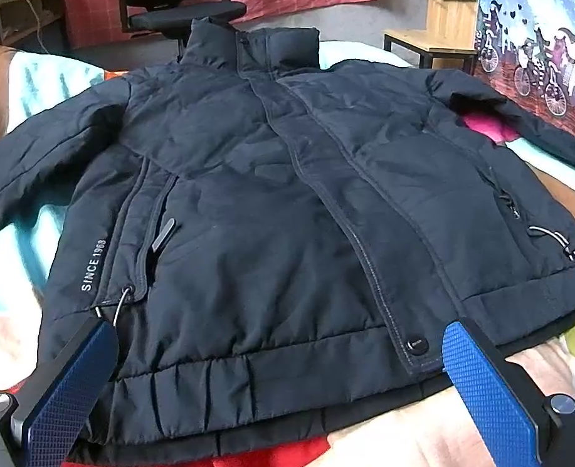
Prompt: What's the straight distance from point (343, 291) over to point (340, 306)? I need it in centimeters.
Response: ~1.2 cm.

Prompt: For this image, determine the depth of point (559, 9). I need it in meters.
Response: ~0.736 m.

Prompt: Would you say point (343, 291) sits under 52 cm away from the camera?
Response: Yes.

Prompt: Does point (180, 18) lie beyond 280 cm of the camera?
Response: No.

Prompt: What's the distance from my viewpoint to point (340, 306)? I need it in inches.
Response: ~8.4 in.

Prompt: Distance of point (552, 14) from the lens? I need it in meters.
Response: ~0.765 m.

